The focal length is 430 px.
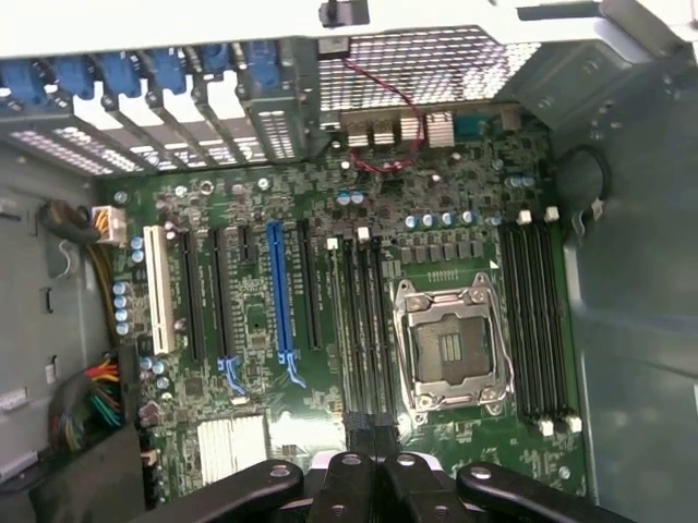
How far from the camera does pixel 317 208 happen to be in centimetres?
31.1

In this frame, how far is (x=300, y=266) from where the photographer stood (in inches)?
11.92

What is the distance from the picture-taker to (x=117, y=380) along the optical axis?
276 mm

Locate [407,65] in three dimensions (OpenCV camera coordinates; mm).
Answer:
(31, -106, 225)

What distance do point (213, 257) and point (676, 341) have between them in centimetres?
28.1

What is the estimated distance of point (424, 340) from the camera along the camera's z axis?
30.8cm

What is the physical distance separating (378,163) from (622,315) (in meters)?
0.19

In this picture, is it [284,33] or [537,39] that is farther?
[537,39]

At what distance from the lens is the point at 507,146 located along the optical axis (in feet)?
1.05

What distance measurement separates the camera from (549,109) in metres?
0.26

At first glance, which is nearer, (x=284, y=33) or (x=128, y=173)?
(x=284, y=33)

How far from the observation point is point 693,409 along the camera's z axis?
8.51 inches

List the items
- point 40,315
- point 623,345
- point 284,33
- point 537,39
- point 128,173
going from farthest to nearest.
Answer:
point 128,173 → point 623,345 → point 40,315 → point 537,39 → point 284,33

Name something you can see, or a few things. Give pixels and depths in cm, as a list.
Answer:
- green motherboard (437, 196): 31.5 cm
- empty silver processor socket (448, 347): 30.9 cm

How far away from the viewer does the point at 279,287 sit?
30.0 centimetres

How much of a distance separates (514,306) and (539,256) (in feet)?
0.14

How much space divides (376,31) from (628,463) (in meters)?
0.29

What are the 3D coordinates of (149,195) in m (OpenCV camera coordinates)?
(-0.142, -0.051, 0.305)
